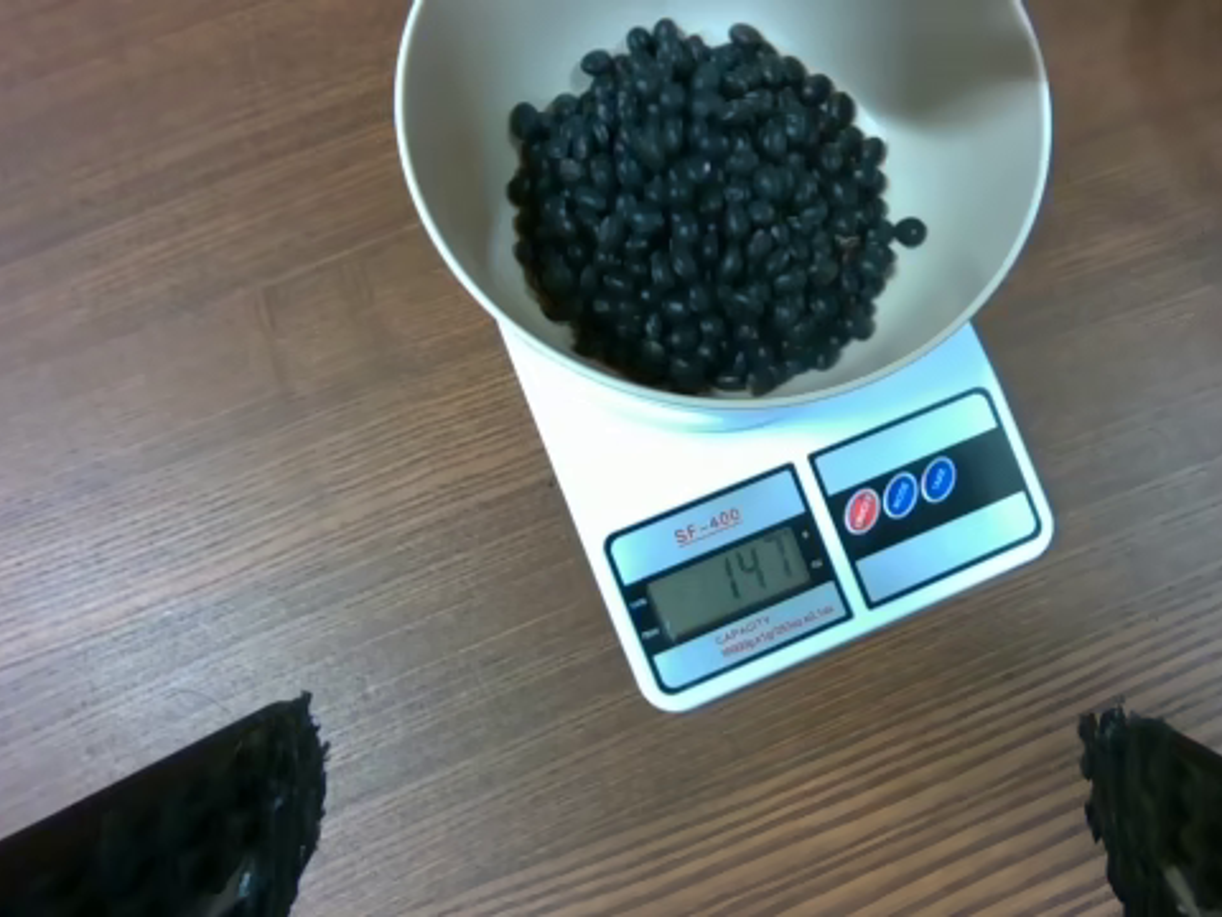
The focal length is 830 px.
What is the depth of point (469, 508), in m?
0.29
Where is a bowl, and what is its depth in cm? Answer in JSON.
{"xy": [935, 64], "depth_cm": 25.2}
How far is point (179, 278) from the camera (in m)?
0.30
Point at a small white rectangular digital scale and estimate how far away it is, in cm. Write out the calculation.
Position in the image: (782, 533)
Endpoints: (577, 531), (993, 372)
Apparent size = √((993 - 577)² + (531 - 372)²) = 445 px
True size ≈ 15.2 cm
Distance from the camera = focal length × true size / apparent size = 830 × 15.2 / 445 = 28.4 cm
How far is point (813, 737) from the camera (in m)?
0.28
